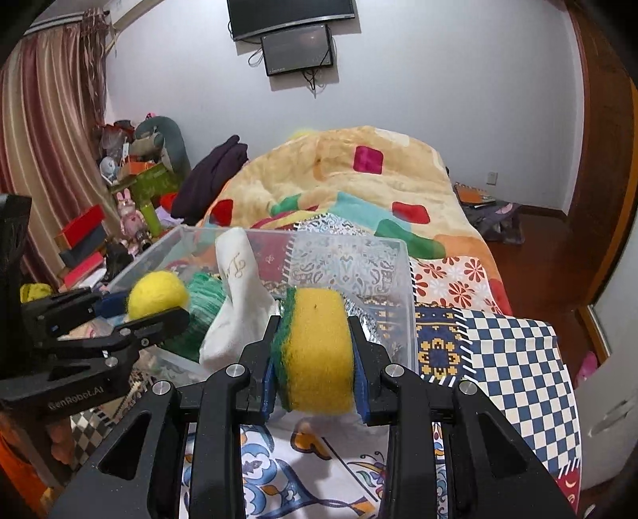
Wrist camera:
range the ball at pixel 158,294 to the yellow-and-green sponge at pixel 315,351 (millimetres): 116
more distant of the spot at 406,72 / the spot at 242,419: spot at 406,72
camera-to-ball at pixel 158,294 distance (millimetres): 140
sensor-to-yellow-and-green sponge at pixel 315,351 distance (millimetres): 88
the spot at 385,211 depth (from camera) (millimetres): 500
